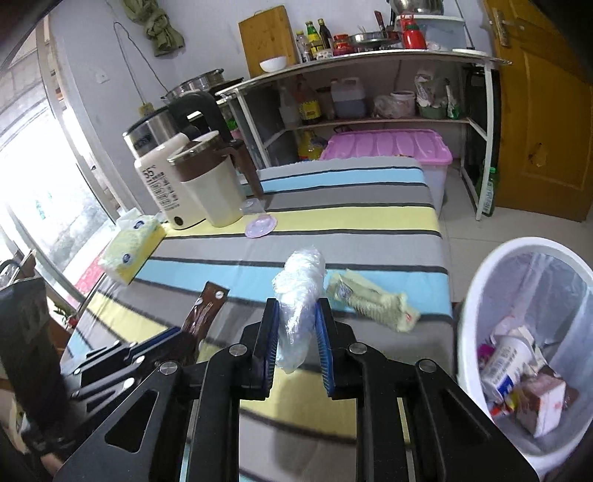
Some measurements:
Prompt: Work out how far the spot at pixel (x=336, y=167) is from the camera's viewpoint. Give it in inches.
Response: 14.7 inches.

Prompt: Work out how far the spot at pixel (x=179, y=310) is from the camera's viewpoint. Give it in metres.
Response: 0.249 metres.

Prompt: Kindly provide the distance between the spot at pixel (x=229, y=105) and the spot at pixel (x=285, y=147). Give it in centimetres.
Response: 45.1 centimetres.

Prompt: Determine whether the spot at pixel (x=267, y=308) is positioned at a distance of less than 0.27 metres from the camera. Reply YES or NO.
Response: YES.

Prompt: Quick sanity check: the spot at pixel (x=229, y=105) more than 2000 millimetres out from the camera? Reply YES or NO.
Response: NO.

